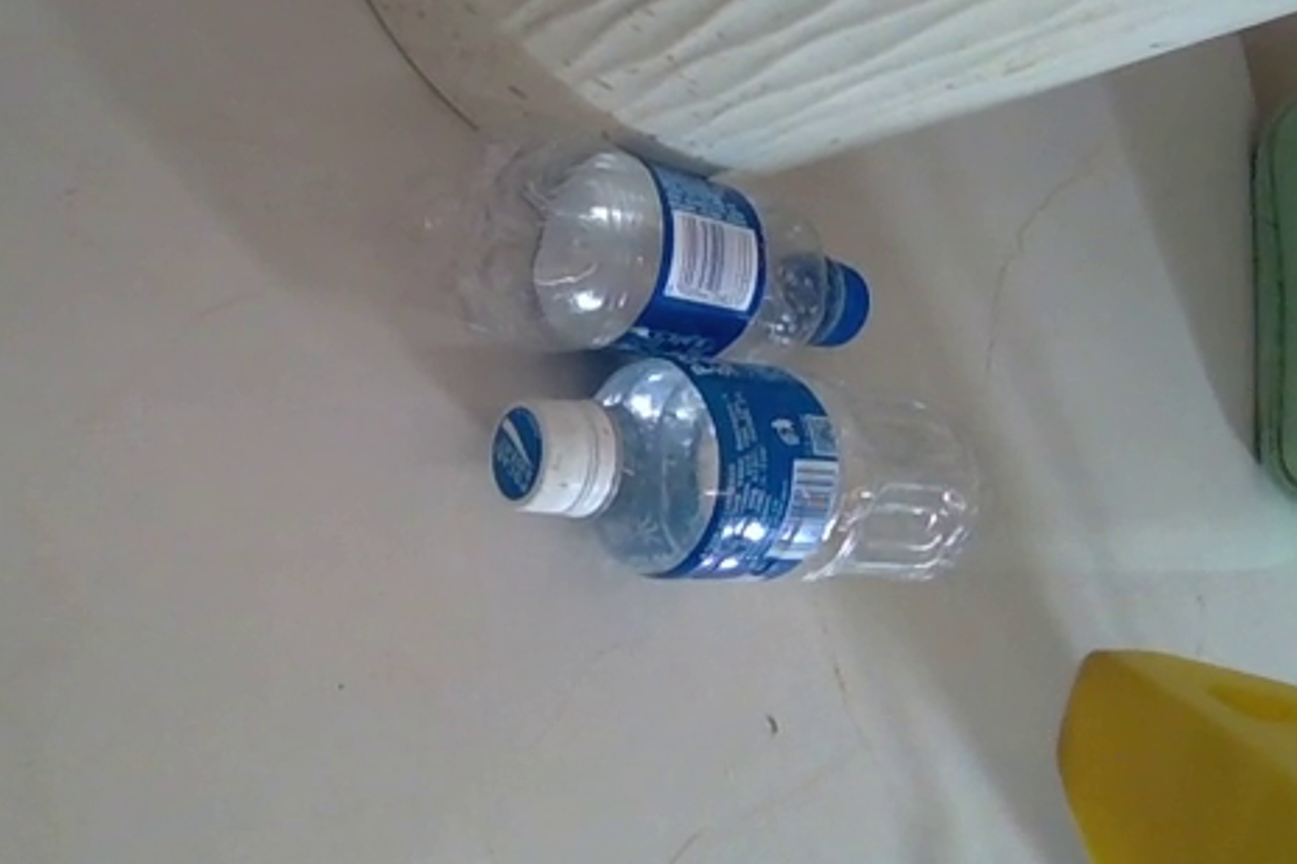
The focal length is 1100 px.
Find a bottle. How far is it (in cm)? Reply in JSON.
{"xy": [708, 471], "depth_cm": 28.7}
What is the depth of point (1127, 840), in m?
0.085
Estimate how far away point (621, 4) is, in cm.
26.7
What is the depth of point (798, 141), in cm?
30.5
